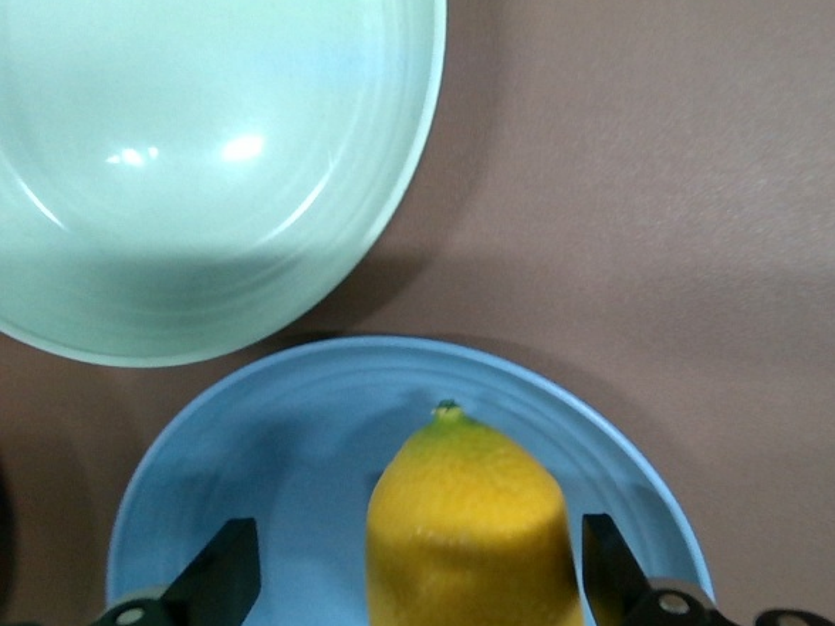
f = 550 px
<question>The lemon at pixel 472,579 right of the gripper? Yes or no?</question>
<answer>Yes</answer>
